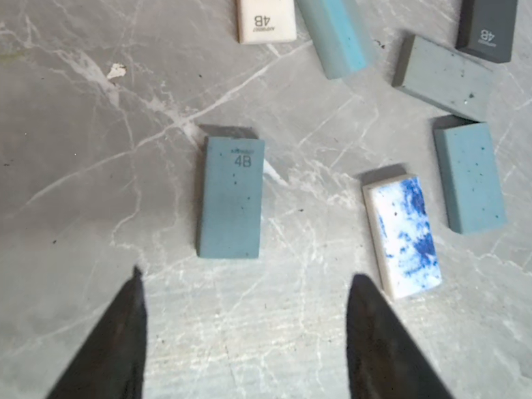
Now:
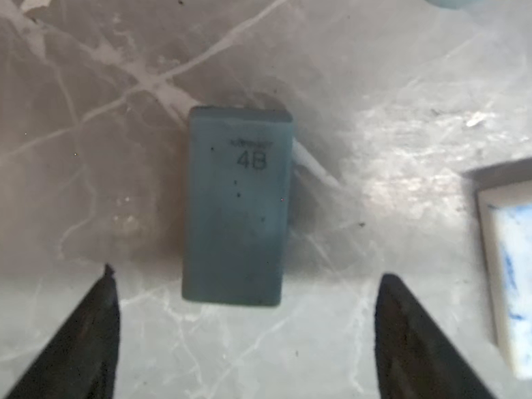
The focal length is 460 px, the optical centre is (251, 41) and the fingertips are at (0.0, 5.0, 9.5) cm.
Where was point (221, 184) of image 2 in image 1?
[225, 176]
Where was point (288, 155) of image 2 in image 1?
[262, 160]
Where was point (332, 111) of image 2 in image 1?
[282, 139]
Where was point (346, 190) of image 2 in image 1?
[292, 188]
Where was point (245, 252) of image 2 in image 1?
[239, 221]
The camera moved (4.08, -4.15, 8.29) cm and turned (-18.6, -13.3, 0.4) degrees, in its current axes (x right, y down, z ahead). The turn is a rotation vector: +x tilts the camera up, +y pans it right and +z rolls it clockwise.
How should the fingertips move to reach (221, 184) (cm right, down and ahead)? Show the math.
Same point in image 1: (225, 176)
Lens distortion: small
Corrected for the turn = (225, 176) rotated by (18.6, 13.3, -0.4) degrees = (333, 23)
Parallax in y = 23 - 184 = -161 px
Pixels from centre = 23 - 41 = -18 px
Depth = (focal length × move down - pixels from centre × move ahead) / parallax = (460 × (-4.15) - (-18) × 8.29) / (-161) = (-1909 - (-149.22)) / (-161) = -1759.78 / (-161) = 10.9 cm
Right of the camera ≈ -0.7 cm
Down from the camera ≈ 3.2 cm
From the fingertips = (right, down, depth) - fingertips = (-0.7, 3.2, 10.9) - (0.0, 5.0, 9.5) = (-0.7, -1.8, 1.4) cm
Would closing now pinch that exact spot? no
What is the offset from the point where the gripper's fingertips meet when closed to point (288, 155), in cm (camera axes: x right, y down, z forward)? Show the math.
Same point in image 1: (262, 160)
Lens distortion: small
Corrected for the turn = (262, 160) rotated by (18.6, 13.3, -0.4) degrees = (371, 8)
Parallax in y = 8 - 155 = -147 px
Pixels from centre = 8 - 41 = -33 px
Depth = (focal length × move down - pixels from centre × move ahead) / parallax = (460 × (-4.15) - (-33) × 8.29) / (-147) = (-1909 - (-273.57)) / (-147) = -1635.43 / (-147) = 11.1 cm
Right of the camera ≈ 0.9 cm
Down from the camera ≈ 2.6 cm
From the fingertips = (right, down, depth) - fingertips = (0.9, 2.6, 11.1) - (0.0, 5.0, 9.5) = (0.9, -2.4, 1.6) cm
Would closing now pinch that exact spot? no
